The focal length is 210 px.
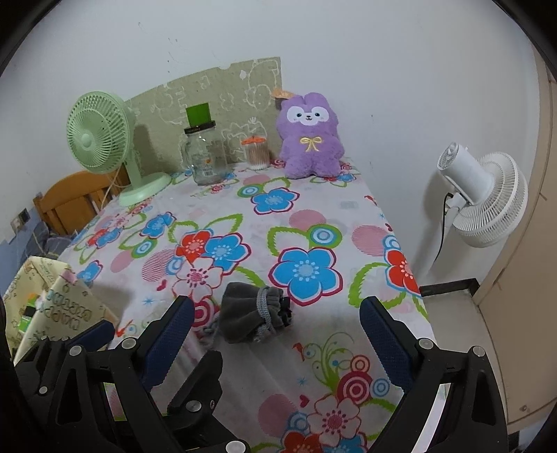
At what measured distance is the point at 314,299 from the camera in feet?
0.674

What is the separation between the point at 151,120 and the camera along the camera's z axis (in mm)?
495

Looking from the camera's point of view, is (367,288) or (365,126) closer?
(367,288)

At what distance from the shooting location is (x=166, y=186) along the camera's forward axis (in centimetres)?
51.5

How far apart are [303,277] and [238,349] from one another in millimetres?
103

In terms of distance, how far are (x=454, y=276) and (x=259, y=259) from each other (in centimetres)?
111.1

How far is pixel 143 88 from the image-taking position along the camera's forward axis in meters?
0.423

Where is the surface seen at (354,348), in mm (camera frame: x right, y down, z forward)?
(67, 94, 159)

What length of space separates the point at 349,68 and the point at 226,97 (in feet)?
1.073

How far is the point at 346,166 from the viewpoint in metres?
0.468

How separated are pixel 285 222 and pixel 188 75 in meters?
0.493

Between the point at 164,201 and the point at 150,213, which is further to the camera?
the point at 164,201

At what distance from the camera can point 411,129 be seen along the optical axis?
458 mm

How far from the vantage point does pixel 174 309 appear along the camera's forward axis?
93 millimetres

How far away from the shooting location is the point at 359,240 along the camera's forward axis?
266 mm

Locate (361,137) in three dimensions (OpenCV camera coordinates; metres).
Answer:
(0.229, -0.273, 0.499)

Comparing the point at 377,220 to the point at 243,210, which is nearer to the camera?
the point at 377,220
